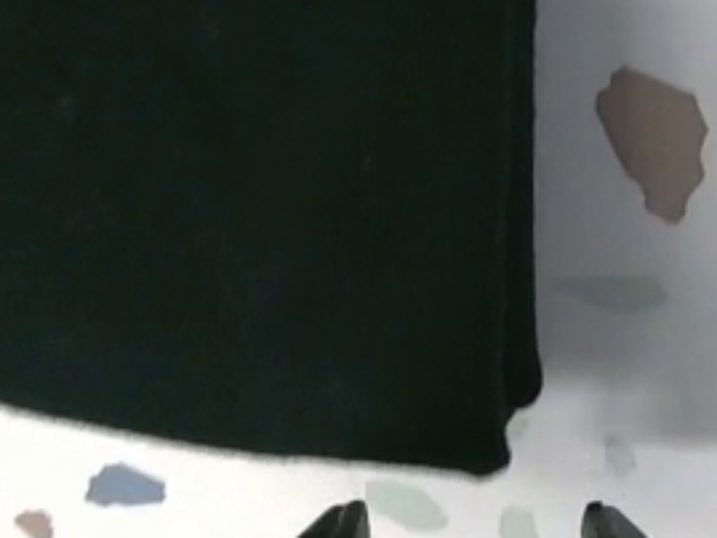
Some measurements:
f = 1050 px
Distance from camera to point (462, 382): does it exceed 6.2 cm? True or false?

True.

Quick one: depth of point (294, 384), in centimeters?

15.4

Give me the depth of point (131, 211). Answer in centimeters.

14.5

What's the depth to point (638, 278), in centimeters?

13.8

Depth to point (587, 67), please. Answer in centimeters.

12.3

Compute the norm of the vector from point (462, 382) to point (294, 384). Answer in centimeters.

2.5

